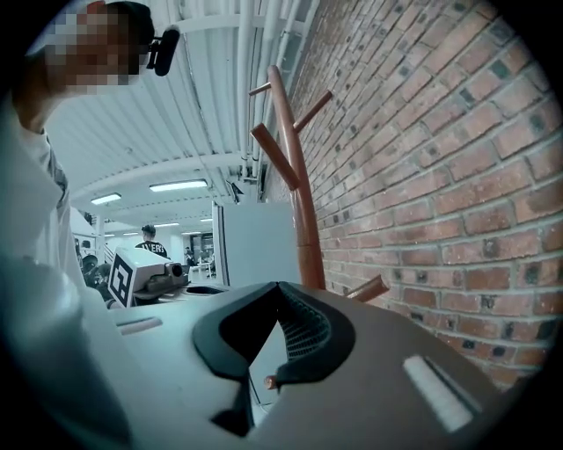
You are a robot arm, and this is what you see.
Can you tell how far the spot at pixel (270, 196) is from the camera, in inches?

90.8

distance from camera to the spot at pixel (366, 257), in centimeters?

44.3

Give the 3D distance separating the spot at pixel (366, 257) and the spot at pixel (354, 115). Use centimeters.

54.1

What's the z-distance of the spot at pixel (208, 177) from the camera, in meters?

2.460

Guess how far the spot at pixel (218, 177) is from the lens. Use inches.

111.7

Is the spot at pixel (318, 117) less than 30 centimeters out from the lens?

No

